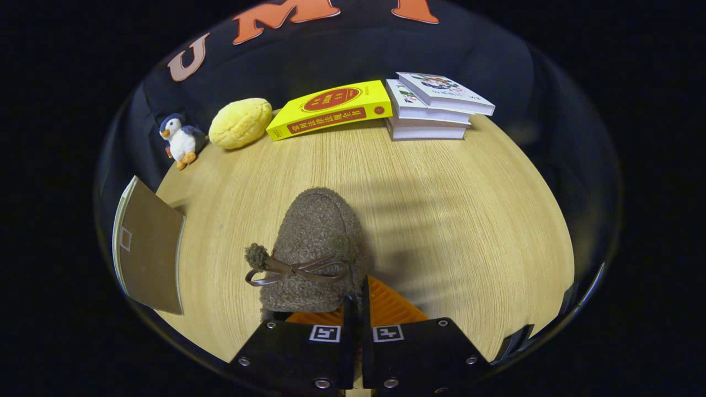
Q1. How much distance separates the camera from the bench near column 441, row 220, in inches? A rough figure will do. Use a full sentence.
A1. The z-distance from the camera to the bench near column 441, row 220 is 8 in.

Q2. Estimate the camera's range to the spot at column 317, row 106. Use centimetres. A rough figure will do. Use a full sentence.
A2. The camera is separated from the spot at column 317, row 106 by 31 cm.

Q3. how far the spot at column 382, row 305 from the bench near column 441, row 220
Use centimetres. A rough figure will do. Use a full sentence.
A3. The real-world distance between the spot at column 382, row 305 and the bench near column 441, row 220 is approximately 15 cm.

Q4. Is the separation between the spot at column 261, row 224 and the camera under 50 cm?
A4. yes

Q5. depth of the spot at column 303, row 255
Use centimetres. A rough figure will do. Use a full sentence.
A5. The range from the camera to the spot at column 303, row 255 is 12 cm.

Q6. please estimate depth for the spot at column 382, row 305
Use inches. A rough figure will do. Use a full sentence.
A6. The spot at column 382, row 305 is at a depth of 4 in.

